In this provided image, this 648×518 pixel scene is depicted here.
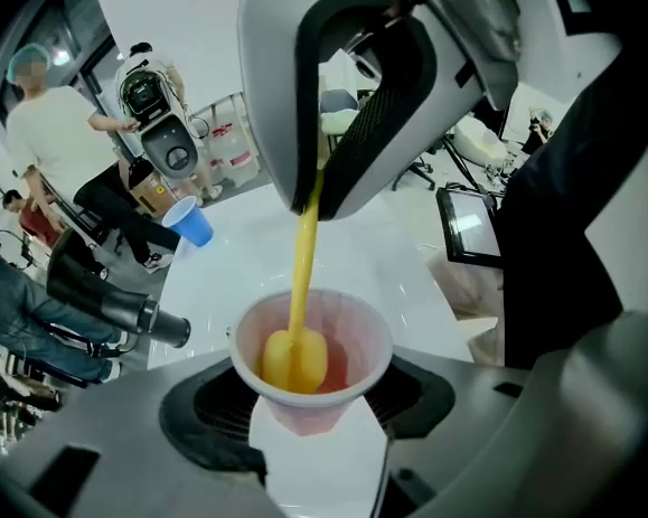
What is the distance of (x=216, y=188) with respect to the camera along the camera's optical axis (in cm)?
140.6

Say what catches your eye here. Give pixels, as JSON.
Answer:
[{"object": "translucent pink cup", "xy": [308, 414]}]

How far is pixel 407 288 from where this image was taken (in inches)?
7.87

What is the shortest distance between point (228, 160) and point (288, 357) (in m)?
1.742

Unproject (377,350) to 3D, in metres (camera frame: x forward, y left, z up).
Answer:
(0.072, -0.026, -0.043)

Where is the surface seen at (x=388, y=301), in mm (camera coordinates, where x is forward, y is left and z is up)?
(195, -78, -51)

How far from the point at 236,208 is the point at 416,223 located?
1406 millimetres

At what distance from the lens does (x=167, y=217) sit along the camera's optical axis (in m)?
0.230

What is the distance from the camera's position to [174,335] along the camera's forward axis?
158 millimetres

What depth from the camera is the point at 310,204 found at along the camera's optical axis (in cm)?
7.4

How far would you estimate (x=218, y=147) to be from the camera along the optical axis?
1.205m

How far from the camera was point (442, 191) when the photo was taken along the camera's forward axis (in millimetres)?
252

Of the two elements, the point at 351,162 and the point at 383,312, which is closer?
the point at 351,162

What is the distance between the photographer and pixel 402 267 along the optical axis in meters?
0.216

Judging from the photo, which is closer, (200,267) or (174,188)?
(200,267)

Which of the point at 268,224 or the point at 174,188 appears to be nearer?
the point at 268,224

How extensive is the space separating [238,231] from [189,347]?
213 mm

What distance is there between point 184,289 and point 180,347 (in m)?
0.098
